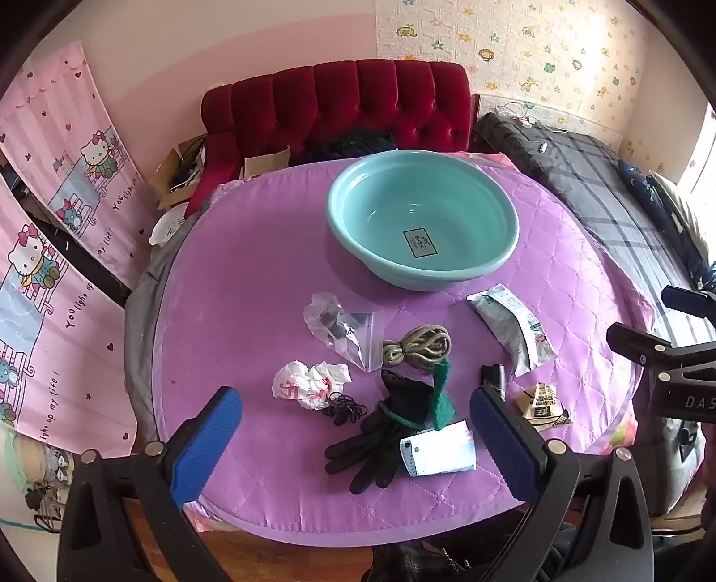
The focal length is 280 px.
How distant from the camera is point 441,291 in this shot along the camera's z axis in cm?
38.5

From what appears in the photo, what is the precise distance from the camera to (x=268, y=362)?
1.141 ft

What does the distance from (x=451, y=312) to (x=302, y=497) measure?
30.9cm

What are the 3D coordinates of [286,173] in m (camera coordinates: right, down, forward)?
(-0.147, -0.298, 0.540)

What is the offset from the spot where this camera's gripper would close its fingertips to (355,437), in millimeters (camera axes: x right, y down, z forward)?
(3, 106, 151)

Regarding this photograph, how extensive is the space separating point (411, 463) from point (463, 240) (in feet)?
1.13

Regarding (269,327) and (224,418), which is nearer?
(224,418)

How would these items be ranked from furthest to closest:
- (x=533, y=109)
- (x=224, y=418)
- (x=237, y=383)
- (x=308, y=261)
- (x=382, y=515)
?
(x=533, y=109) > (x=308, y=261) > (x=237, y=383) > (x=382, y=515) > (x=224, y=418)

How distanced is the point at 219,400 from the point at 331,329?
0.690 feet

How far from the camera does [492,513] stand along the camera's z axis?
233mm

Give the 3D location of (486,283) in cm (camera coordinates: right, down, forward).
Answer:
(20.2, -4.1, 38.3)

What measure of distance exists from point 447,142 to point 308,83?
70.5 centimetres

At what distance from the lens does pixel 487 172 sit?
0.51 m

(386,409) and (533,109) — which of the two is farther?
(533,109)

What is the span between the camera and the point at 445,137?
1.08 meters

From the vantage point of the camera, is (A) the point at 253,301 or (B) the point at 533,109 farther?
(B) the point at 533,109

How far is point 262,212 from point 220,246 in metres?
0.10

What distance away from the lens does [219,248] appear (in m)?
0.45

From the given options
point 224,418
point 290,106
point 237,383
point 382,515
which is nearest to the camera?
point 224,418

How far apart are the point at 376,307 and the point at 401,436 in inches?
6.99

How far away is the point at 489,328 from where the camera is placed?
1.144ft

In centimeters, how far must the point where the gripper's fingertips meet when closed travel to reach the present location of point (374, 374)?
21.1

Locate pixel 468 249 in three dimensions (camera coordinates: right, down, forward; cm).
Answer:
(18.6, -9.8, 40.8)

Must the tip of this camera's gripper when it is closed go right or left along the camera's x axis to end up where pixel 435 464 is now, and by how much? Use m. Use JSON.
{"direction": "right", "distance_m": 0.084}

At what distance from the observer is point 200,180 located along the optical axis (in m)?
0.94

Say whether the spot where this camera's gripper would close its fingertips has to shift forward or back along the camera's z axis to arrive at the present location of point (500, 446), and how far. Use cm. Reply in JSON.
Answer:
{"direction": "back", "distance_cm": 5.2}

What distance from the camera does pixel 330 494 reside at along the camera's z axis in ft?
0.88
